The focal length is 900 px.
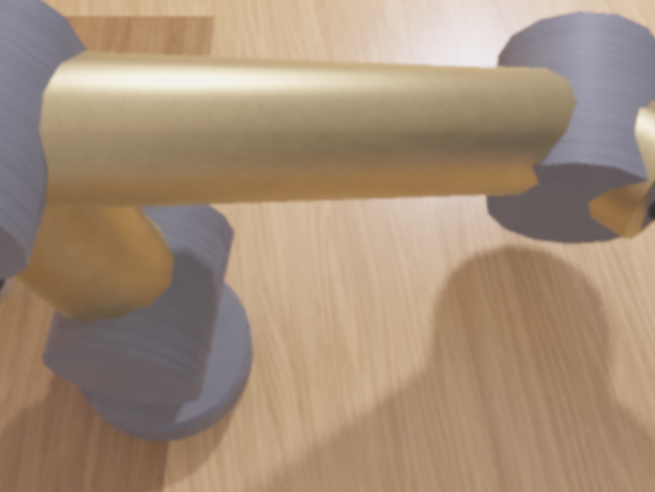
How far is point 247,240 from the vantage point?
2.474ft

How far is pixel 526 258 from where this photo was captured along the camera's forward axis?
75.4cm

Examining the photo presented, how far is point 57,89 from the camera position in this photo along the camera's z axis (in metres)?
0.420

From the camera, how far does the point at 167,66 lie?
46.1cm

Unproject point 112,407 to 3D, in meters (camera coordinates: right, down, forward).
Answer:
(-0.159, 0.120, 0.651)

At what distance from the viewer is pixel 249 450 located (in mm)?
677

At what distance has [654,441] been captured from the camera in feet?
2.269

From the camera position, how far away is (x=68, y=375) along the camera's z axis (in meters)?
0.589

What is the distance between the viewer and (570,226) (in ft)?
2.110

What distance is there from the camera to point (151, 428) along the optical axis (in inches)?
25.47

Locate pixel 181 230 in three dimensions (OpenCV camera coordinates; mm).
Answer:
(-94, -10, 571)
